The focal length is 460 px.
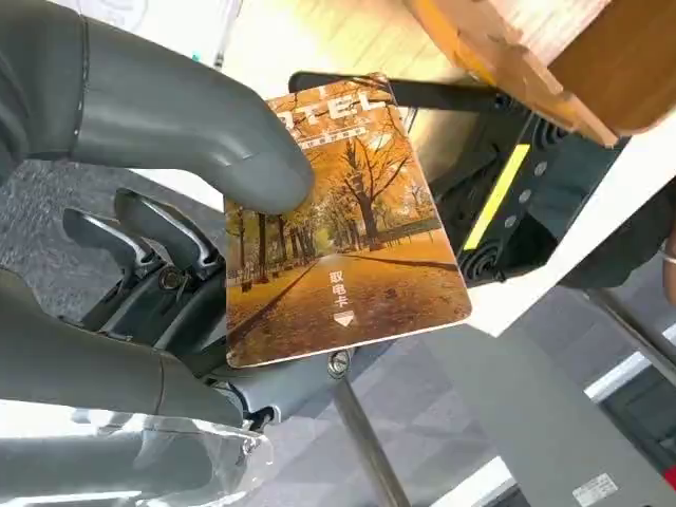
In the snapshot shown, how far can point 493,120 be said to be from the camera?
0.30 m

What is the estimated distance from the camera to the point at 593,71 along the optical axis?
0.21m

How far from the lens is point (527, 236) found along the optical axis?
1.216 ft

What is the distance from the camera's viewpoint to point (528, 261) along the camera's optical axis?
0.39 meters

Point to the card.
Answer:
[336,226]

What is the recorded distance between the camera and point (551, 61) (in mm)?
226

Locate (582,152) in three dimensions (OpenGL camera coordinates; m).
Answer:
(0.168, 0.070, -0.329)

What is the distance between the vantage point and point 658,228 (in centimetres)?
60.8

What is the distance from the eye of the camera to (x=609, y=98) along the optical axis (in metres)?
0.20

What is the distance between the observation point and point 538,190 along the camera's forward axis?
0.33 metres
